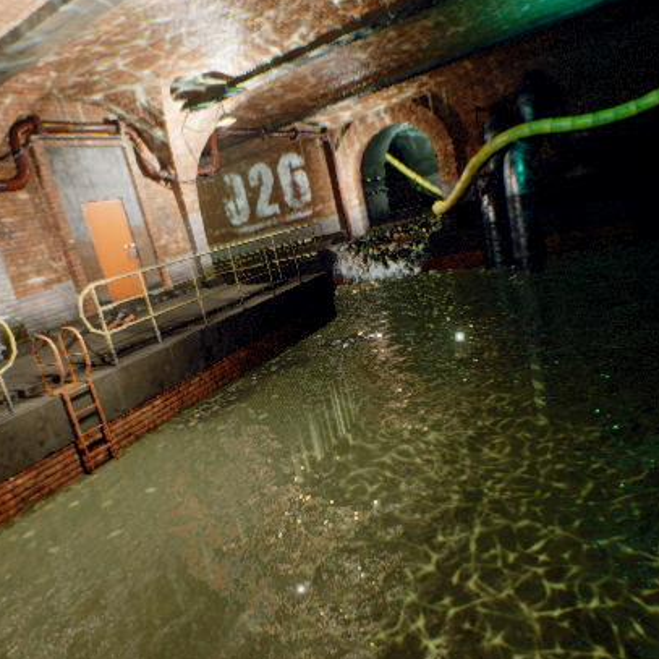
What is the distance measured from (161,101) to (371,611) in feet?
34.6

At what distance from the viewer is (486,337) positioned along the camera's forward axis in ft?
58.0

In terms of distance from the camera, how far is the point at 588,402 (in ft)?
48.8

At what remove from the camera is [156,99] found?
34.4 ft

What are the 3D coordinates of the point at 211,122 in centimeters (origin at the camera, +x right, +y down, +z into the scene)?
(-288, -491, 1239)

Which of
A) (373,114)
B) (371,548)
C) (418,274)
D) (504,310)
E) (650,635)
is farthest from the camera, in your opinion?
(373,114)

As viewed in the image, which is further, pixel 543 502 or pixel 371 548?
pixel 543 502

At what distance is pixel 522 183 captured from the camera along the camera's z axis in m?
13.3

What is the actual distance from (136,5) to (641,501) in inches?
477

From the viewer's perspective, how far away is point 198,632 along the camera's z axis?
8.05 metres

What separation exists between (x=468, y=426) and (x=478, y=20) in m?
9.99

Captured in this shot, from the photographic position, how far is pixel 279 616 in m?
8.62

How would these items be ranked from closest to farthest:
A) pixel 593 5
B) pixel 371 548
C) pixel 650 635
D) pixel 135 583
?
pixel 135 583 → pixel 650 635 → pixel 371 548 → pixel 593 5

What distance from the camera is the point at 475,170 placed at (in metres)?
15.7

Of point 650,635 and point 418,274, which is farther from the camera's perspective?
point 418,274

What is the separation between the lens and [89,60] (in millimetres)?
8235

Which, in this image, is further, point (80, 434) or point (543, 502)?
point (543, 502)

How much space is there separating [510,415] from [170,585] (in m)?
10.7

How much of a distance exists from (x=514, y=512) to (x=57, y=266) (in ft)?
33.6

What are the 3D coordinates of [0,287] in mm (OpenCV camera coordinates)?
(-5492, -693, 8131)

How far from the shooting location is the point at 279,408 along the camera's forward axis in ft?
37.4

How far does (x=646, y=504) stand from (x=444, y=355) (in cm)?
856

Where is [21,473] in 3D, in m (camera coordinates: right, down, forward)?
(-3.93, 1.84, 6.12)
